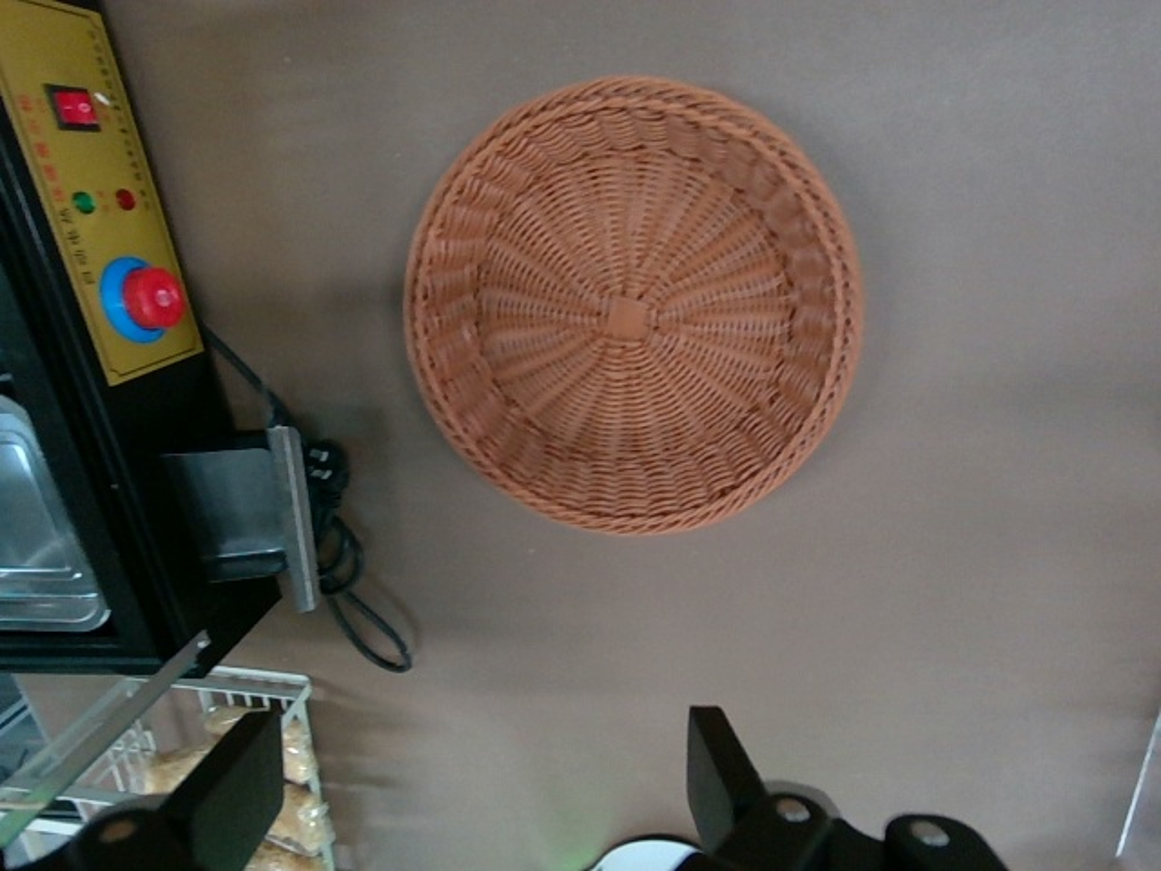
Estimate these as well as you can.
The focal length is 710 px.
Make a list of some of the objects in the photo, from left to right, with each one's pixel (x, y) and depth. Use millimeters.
- black yellow control box: [64, 95]; 439 mm
- white wire basket: [118, 775]; 739 mm
- round wicker basket: [634, 305]; 491 mm

